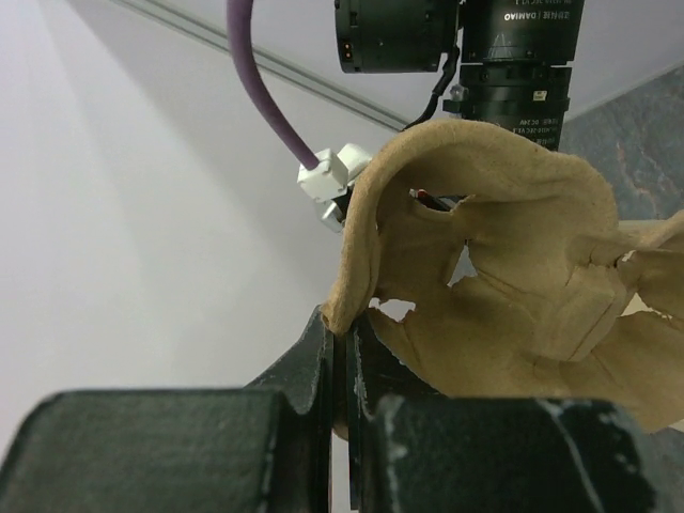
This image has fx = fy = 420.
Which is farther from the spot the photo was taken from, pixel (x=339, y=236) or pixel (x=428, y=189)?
Pixel (x=339, y=236)
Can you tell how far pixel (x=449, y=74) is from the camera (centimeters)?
22.3 centimeters
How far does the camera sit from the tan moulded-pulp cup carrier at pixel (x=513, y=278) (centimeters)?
15.2 centimeters
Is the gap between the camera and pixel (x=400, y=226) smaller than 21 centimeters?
Yes
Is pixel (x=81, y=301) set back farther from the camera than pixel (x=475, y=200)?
Yes
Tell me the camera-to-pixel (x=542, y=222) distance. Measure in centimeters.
13.9 centimeters
